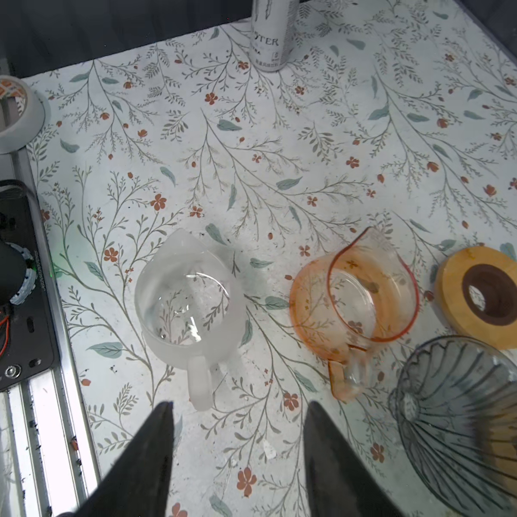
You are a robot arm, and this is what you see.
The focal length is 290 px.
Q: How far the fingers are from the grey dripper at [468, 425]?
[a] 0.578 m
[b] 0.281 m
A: b
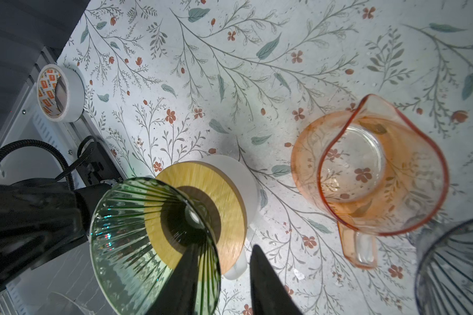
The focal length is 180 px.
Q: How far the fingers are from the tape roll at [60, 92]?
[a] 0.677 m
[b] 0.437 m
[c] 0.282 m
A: b
